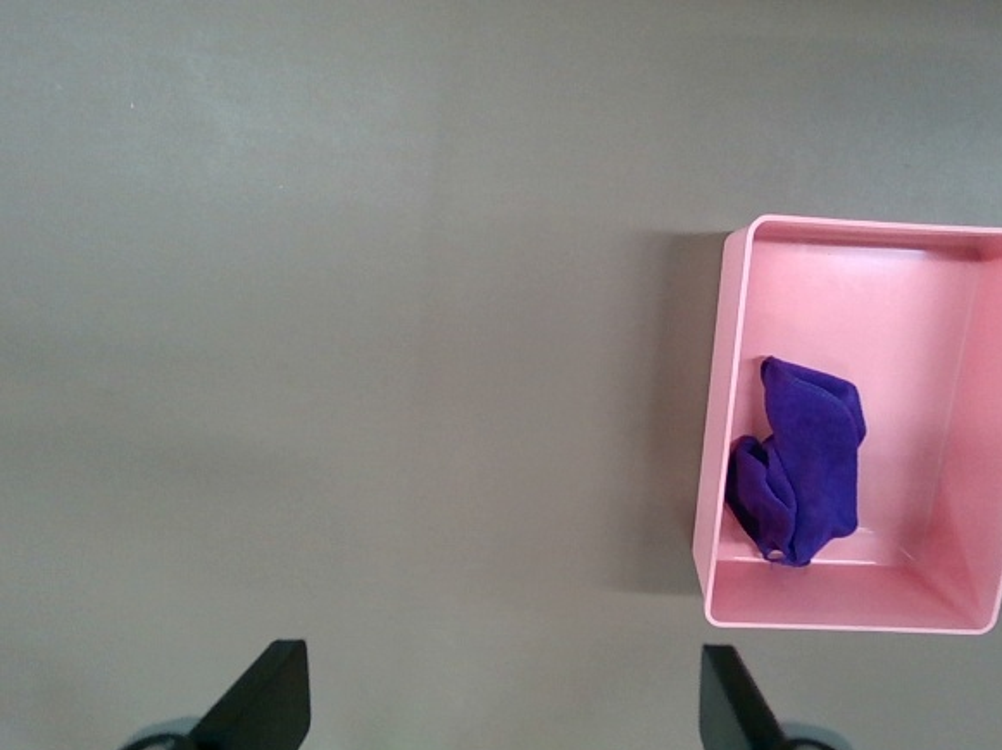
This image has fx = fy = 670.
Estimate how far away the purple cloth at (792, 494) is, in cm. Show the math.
Physical size ≈ 17.1 cm
Edges: (772, 560), (830, 375)
Size in the image = sqrt((830 - 772)^2 + (560 - 375)^2) = 194 px
Distance from the camera = focal length * physical size / size in the image = 670 * 17.1 / 194 = 59.1 cm
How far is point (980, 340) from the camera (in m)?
0.569
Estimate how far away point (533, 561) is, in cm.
63.5
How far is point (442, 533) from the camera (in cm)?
62.7
